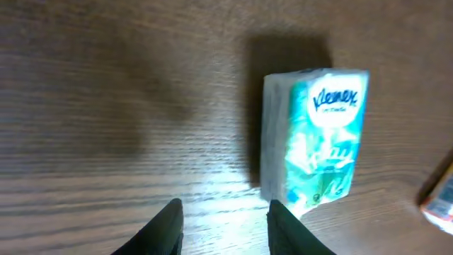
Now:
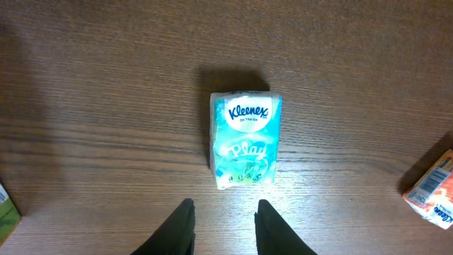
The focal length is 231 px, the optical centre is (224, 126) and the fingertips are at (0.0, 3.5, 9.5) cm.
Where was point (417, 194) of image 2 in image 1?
[439, 206]
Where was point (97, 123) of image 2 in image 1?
[54, 173]
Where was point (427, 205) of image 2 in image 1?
[450, 216]
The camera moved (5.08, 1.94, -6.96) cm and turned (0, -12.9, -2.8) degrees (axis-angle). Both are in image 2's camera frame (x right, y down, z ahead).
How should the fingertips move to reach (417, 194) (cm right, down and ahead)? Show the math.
Same point in image 1: (439, 206)
Lens distortion: small
Without the rotation = (439, 206) rotated by (0, 12.9, 2.8) degrees = (558, 245)
Disparity in x = 558 - 417 = 141 px
Pixels from centre = 558 - 224 = 334 px
Depth = (focal length * move right - pixels from centre * move ahead) / disparity = (231 * 5.08 - 334 * (-6.96)) / 141 = (1173.48 - (-2324.64)) / 141 = 3498.12 / 141 = 24.8 cm
Right of the camera ≈ 21.1 cm
Down from the camera ≈ 7.4 cm
Offset = (right, down, depth) - fingertips = (21.1, 7.4, 24.8) - (0.0, 3.5, 9.5) = (21.1, 3.9, 15.3) cm
Between the fingers? no
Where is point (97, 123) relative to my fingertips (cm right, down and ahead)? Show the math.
Same point in image 1: (54, 173)
Lens distortion: small
Without the rotation = (54, 173) rotated by (0, 12.9, 2.8) degrees = (122, 161)
Disparity in y = 161 - 123 = 38 px
Pixels from centre = 161 - 126 = 35 px
Depth = (focal length * move down - pixels from centre * move ahead) / disparity = (231 * 1.94 - 35 * (-6.96)) / 38 = (448.14 - (-243.6)) / 38 = 691.74 / 38 = 18.2 cm
Right of the camera = (x - centre x) * depth / focal length = (97 - 224) * 18.2 / 231 = -10.0 cm
Down from the camera = (y - centre y) * depth / focal length = (123 - 126) * 18.2 / 231 = -0.2 cm
Offset = (right, down, depth) - fingertips = (-10.0, -0.2, 18.2) - (0.0, 3.5, 9.5) = (-10.0, -3.7, 8.7) cm
Between the fingers? no
